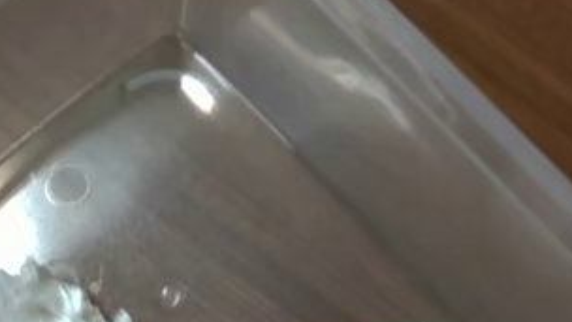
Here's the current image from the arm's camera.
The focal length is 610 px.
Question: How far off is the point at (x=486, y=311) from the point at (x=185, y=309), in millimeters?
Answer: 118

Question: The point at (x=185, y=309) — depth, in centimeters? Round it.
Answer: 24

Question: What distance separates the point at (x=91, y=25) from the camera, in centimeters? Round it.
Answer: 23

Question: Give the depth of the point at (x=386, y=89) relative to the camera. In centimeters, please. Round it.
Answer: 19

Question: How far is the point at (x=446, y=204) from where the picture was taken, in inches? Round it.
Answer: 8

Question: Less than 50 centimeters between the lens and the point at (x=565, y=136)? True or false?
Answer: True

